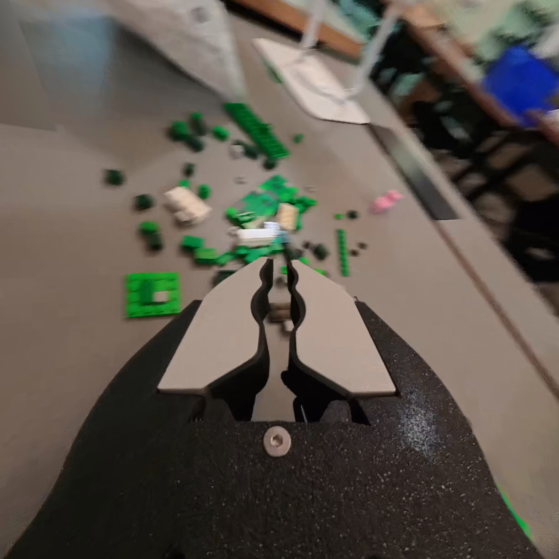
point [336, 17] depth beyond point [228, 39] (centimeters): 41
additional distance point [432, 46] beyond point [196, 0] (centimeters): 122
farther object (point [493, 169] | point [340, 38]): point [493, 169]
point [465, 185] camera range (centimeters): 251
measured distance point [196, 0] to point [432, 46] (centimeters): 195
